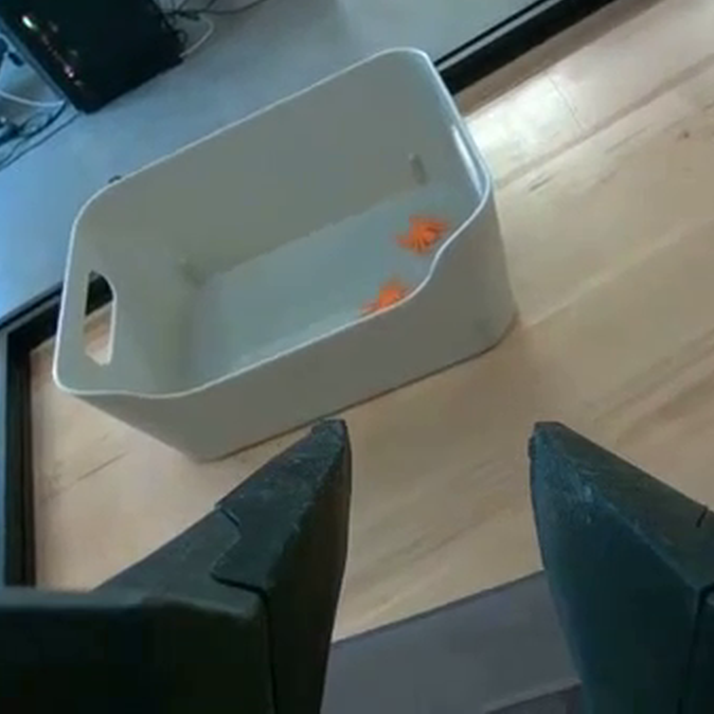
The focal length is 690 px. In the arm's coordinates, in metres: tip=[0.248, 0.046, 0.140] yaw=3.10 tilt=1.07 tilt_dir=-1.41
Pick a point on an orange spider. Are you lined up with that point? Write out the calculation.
Orange spider: pixel (429, 227)
Going straight down, the gripper lands at: (579, 677)
Gap right in the image ≈ -0.038 m
Gap up in the image ≈ 0.217 m
Image right, in the arm's axes = (cos(yaw), sin(yaw)) = (cos(3.10), sin(3.10)) = (-0.999, 0.042)
Image up, in the arm's axes = (-sin(yaw), cos(yaw)) = (-0.042, -0.999)
Move = gap right · image right + gap up · image up = -0.038 · (-0.999, 0.042) + 0.217 · (-0.042, -0.999) = (0.029, -0.218) m
Goal = tip + move = (0.248, 0.046) + (0.029, -0.218) = (0.277, -0.172) m
Distance to move = √(0.029² + (-0.218)²) = 0.220 m
Lined up (within 0.02 m)? 0.220 ≥ 0.02, so no
